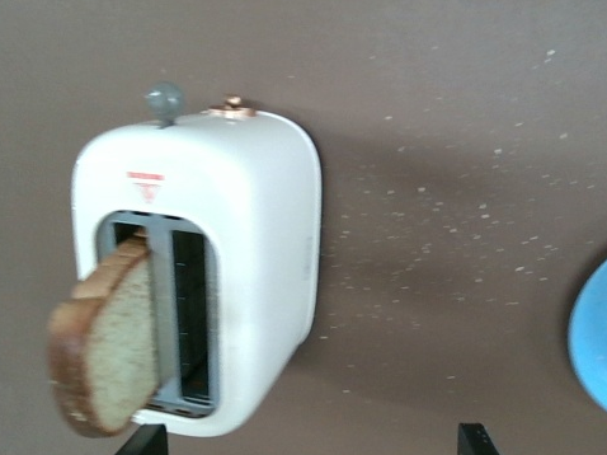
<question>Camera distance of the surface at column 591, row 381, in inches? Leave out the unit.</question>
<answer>15.9</answer>
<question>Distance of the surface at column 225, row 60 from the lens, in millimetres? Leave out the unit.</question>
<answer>439</answer>
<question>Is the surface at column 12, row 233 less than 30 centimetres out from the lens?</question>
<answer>Nope</answer>
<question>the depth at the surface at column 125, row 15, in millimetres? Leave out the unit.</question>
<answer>454</answer>
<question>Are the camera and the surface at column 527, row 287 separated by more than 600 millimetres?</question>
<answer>Nope</answer>
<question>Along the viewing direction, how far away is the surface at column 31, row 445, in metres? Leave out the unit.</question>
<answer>0.655</answer>
